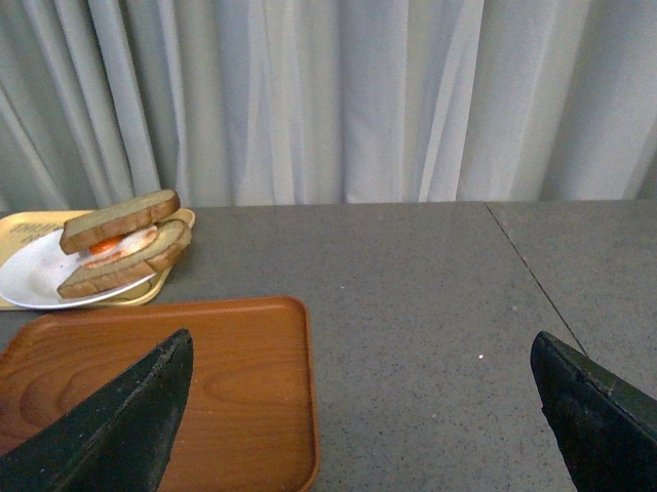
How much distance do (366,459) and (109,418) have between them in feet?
0.972

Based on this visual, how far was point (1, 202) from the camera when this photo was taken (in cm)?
69.1

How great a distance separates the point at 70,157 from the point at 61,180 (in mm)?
50

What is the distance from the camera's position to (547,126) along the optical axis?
24.89 inches

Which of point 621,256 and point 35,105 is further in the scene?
point 35,105

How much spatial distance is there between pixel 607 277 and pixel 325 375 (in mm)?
390

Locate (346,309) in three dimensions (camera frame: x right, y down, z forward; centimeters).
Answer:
(2.0, 6.6, 46.8)

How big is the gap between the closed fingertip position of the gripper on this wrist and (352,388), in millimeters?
297

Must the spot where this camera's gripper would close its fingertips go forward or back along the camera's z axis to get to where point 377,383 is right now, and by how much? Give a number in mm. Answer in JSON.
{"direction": "forward", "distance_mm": 282}

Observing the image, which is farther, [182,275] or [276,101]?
[276,101]

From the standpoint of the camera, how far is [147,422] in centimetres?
7.8

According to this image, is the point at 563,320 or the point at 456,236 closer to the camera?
the point at 563,320

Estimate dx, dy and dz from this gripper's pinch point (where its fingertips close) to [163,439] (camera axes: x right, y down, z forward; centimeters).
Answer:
(-4.2, 1.7, -1.6)

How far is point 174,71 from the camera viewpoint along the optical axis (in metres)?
0.551

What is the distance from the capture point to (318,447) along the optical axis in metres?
0.324

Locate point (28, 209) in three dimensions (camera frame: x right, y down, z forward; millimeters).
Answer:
(-512, -71, 689)

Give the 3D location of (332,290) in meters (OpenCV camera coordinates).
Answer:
(0.004, 0.048, 0.497)

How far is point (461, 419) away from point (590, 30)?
1.842 ft

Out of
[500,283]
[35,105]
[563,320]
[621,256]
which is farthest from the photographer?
[35,105]

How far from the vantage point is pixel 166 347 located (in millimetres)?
88

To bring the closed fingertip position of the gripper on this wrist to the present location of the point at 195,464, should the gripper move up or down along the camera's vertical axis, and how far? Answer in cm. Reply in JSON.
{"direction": "down", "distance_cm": 14.5}

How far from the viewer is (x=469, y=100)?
56.6 cm

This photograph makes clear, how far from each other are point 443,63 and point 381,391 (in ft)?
1.385

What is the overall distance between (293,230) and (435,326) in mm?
269

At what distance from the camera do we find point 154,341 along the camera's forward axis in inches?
16.82

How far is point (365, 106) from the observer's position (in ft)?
1.885

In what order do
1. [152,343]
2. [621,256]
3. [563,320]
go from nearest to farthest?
1. [152,343]
2. [563,320]
3. [621,256]
